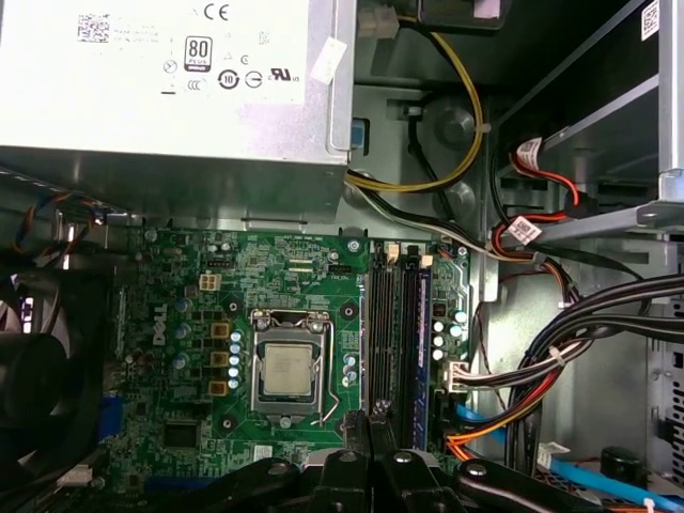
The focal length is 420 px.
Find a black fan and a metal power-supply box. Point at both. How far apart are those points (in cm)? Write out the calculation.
Black fan: at (53, 310), depth ≈ 19.3 cm
Metal power-supply box: at (157, 107), depth ≈ 13.6 cm
Gap in the image plane ≈ 10.3 cm
Depth gap = 19.3 - 13.6 = 5.7 cm
Straight-line distance = sqrt(gap in the image plane^2 + depth gap^2) = sqrt(10.3^2 + 5.7^2) = 11.8 cm
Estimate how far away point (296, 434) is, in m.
0.271
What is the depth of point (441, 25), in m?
0.146
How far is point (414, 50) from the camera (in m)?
0.243
